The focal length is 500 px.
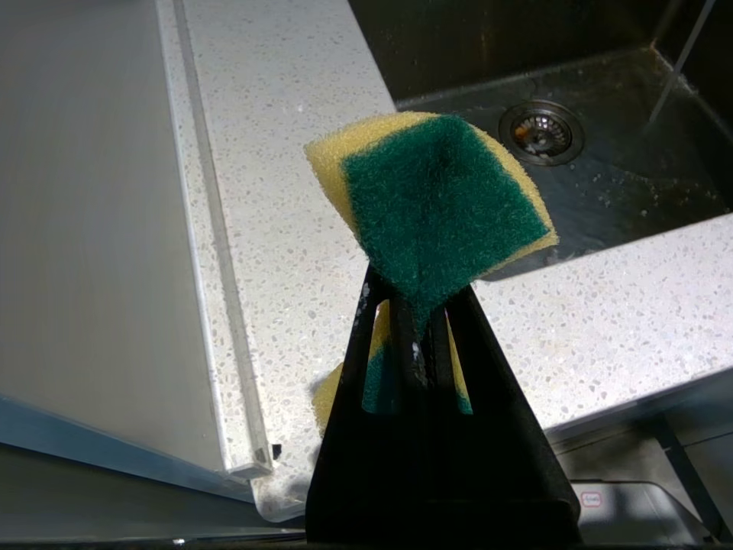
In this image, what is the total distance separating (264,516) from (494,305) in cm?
18.6

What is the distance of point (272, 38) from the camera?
42.9cm

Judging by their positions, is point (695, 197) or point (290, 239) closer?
point (290, 239)

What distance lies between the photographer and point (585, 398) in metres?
0.296

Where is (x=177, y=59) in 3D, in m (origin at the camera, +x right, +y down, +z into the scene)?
(-0.130, -0.147, 0.342)

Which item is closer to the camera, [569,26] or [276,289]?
[276,289]

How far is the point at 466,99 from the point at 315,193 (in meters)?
0.444

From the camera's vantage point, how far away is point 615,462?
101.0 cm

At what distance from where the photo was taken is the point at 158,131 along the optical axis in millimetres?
290

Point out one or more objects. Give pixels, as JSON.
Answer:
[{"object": "green-and-yellow sponge", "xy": [440, 202]}]

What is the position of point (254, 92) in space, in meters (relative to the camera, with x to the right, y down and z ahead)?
(-0.090, -0.145, 0.398)

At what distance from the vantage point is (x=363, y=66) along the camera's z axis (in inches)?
16.59

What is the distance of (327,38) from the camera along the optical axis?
43.5 cm

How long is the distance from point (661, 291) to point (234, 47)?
1.240 feet

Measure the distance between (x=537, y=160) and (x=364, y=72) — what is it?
34.3cm

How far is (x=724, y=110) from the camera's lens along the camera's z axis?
0.683 metres

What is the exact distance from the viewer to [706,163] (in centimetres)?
66.2
